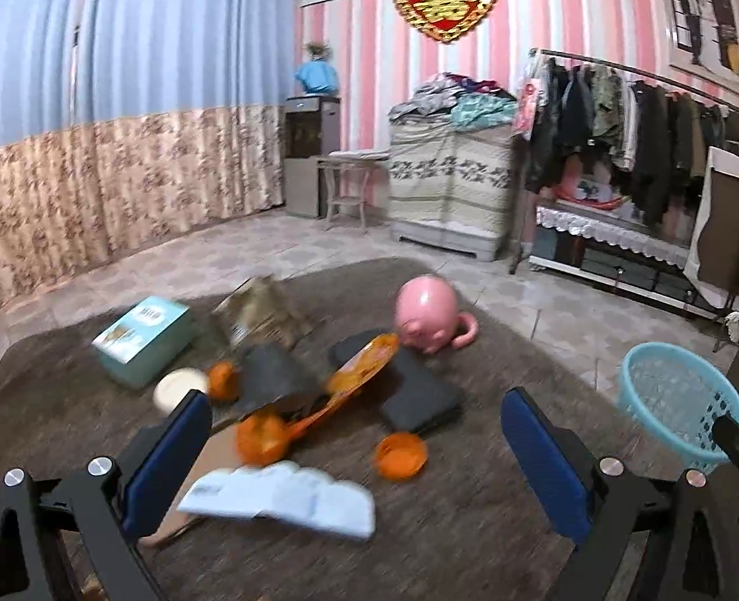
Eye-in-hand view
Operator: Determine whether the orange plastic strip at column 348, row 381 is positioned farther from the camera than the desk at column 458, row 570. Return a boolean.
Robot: true
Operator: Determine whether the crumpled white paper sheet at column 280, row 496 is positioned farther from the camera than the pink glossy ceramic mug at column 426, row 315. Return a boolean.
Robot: false
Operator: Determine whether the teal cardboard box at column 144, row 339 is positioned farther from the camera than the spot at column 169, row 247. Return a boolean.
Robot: false
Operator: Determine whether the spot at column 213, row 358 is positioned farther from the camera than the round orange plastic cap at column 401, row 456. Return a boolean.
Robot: true
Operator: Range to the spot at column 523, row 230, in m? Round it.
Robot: ~2.18 metres
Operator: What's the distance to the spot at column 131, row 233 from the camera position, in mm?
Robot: ~2029 millimetres
